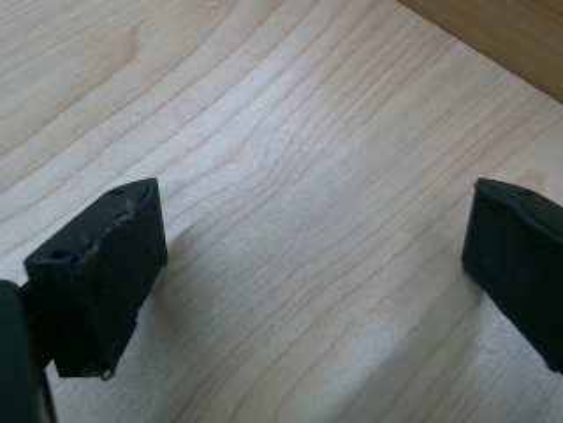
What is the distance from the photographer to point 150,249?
0.267 ft

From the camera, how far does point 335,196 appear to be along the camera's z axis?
0.106 m

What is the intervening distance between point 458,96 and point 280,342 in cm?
9.4

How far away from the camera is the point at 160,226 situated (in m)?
0.087

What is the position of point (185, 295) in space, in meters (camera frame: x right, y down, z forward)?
(-0.024, 0.021, 0.095)

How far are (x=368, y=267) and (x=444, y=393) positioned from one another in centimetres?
3.3

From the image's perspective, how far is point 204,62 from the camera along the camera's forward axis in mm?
127

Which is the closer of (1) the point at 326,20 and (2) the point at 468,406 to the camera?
(2) the point at 468,406

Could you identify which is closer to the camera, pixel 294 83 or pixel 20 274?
pixel 20 274

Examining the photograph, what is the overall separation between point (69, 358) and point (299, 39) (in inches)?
4.55

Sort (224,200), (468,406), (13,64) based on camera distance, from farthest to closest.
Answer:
1. (13,64)
2. (224,200)
3. (468,406)

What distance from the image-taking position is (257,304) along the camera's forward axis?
3.70 inches

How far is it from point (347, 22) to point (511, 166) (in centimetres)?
7.4

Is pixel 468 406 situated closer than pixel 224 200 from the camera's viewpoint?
Yes

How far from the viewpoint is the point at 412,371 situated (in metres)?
0.088

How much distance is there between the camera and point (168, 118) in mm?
117

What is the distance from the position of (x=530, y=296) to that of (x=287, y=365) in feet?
0.172

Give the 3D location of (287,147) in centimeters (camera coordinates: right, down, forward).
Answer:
(0.2, -1.9, 11.3)

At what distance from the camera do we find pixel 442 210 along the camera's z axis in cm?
10.5

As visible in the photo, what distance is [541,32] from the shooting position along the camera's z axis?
11.1 cm

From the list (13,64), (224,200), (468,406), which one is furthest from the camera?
(13,64)

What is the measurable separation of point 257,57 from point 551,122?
0.096 meters

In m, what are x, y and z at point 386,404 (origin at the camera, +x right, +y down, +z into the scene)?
(0.024, 0.043, 0.085)
